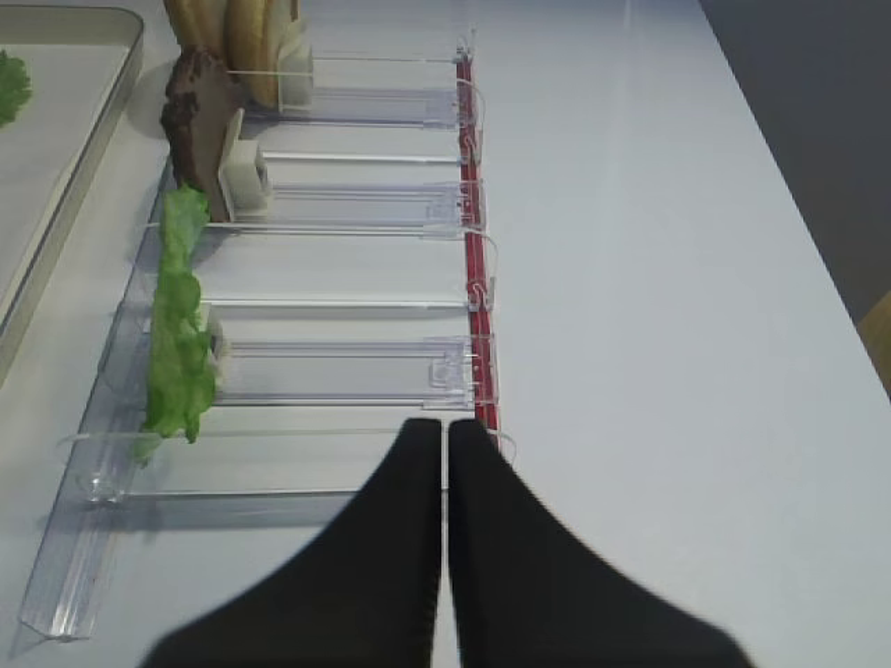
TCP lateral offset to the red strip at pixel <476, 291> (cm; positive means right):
1.7
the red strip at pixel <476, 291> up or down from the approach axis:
down
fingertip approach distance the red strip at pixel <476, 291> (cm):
24.8
